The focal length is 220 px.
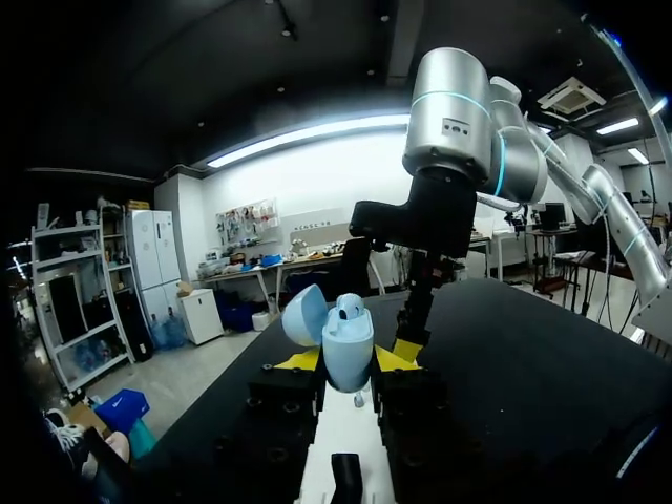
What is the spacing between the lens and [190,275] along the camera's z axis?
9.169 ft

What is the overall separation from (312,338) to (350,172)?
322.1 centimetres

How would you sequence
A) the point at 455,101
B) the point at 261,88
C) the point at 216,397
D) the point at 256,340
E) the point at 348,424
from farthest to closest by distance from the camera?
the point at 261,88 → the point at 256,340 → the point at 216,397 → the point at 348,424 → the point at 455,101

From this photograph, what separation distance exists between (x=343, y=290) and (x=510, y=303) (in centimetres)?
181.1

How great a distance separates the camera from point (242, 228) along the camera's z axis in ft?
10.392

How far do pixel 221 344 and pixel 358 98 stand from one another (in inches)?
141.74

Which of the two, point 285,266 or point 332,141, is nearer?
point 285,266

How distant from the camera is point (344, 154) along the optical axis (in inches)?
117.97

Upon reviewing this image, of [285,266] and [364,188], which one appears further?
[364,188]

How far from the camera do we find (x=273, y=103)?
8.022ft

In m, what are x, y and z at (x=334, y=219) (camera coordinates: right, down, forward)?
(-0.240, -0.627, 3.087)

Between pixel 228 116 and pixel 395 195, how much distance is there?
2916 mm

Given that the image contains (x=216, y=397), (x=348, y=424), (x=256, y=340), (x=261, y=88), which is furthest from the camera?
(x=261, y=88)

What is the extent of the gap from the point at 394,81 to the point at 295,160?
6.321ft

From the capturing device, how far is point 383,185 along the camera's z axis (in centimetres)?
298.6

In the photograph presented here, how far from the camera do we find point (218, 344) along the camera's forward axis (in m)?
2.148

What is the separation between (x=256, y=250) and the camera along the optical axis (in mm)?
3190

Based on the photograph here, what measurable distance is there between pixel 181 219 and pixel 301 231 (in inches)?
79.66

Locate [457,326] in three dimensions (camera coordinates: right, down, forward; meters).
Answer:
(0.207, 0.121, 0.388)

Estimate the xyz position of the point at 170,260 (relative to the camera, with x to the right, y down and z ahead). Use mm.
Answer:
(-2701, -51, 2503)

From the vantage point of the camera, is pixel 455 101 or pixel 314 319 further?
pixel 455 101

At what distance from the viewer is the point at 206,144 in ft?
8.550

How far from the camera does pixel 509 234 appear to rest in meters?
2.338
